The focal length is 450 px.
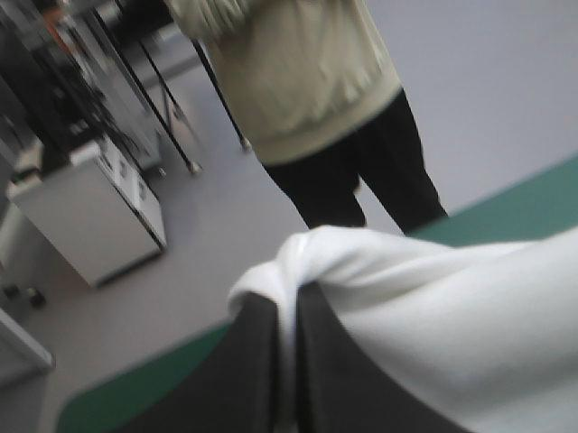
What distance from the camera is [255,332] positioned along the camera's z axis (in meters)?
0.088

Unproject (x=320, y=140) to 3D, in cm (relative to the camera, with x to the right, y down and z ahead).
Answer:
(7.6, -11.8, 97.0)

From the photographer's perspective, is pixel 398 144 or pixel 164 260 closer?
pixel 398 144

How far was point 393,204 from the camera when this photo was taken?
115.5cm

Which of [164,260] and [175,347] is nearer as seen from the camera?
[175,347]

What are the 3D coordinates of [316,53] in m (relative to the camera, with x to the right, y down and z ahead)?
(0.060, -0.271, 0.861)

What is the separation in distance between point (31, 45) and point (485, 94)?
2.258 metres

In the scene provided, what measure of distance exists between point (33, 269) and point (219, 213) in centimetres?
119.3

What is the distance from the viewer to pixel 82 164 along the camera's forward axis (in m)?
1.981

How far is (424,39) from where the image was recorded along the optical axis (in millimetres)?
2929

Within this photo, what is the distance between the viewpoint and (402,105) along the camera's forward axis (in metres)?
1.029

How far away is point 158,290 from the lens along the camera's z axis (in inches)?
84.15

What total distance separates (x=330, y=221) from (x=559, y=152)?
1.191 meters

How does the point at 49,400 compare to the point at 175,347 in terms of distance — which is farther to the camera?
the point at 49,400

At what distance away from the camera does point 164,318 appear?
1.978 meters

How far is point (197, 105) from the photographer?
357.9cm

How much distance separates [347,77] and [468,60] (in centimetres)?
195.3

